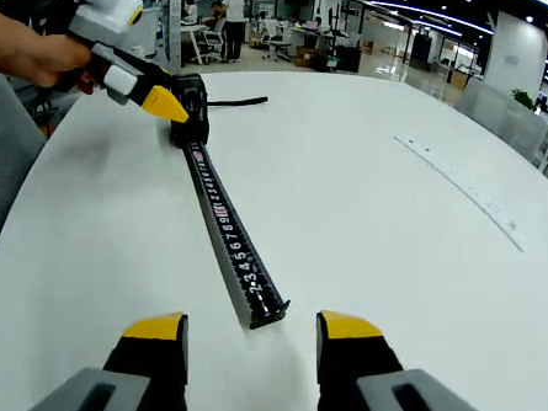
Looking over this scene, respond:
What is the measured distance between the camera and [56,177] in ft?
0.771

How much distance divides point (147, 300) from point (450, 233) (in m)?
0.298

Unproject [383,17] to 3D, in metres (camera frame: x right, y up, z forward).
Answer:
(2.904, 4.687, 4.922)

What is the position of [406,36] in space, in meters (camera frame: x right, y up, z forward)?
(3.400, 4.101, 4.834)

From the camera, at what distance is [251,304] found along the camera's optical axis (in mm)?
150

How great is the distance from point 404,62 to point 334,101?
6.194 m

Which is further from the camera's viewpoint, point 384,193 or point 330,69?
point 330,69

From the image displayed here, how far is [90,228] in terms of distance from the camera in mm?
192

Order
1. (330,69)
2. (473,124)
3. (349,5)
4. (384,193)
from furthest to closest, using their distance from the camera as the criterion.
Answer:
(349,5)
(330,69)
(473,124)
(384,193)

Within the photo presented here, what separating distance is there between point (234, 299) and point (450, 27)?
24.728ft

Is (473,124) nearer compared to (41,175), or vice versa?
(41,175)

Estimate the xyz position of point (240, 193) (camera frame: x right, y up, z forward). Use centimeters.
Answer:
(-3.2, 1.1, 25.4)

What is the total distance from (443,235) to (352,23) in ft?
21.536

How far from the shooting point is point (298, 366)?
137 millimetres

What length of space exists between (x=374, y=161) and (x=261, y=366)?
0.963 ft

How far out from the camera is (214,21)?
12.255 ft

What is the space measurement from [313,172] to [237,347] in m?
0.209

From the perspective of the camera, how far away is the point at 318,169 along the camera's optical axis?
0.305m

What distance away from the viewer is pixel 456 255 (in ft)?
0.717

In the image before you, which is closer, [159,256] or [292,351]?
[292,351]

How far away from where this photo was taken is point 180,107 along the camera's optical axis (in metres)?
0.248

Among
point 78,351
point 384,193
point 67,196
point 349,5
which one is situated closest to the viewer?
point 78,351

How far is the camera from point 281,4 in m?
5.035
